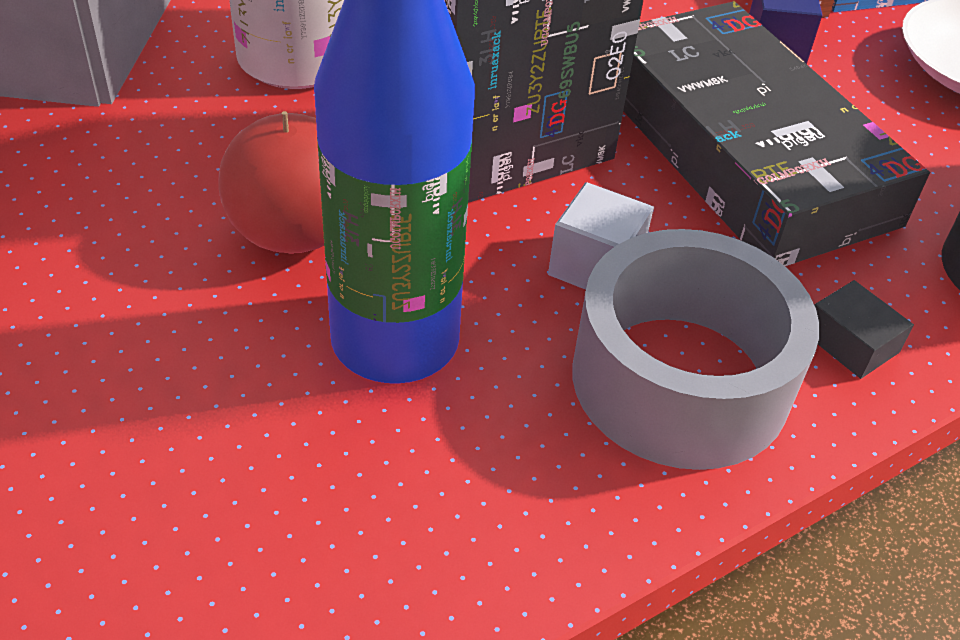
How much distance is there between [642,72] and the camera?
60.5 centimetres

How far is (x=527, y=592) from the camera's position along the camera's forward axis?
1.375ft

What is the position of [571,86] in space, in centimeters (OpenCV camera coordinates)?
(4.6, -11.8, 55.0)

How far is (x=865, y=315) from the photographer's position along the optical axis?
504 millimetres

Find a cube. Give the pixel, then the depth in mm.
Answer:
(790, 22), 661 mm

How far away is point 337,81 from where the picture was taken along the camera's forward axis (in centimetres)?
38.5

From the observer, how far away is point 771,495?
45.6 cm

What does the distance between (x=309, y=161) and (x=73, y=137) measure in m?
0.174

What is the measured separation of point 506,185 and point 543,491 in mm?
191

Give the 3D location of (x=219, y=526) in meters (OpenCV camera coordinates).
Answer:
(-0.103, 0.082, 0.431)

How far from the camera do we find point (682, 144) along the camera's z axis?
589 mm

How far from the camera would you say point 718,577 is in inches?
18.03

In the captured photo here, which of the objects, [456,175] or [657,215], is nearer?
[456,175]

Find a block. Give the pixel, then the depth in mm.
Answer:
(594,231), 509 mm

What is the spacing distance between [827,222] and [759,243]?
0.034m

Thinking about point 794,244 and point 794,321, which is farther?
point 794,244

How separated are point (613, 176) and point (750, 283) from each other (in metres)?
0.133

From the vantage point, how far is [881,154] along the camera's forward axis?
1.833ft

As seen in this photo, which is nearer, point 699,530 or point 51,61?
point 699,530
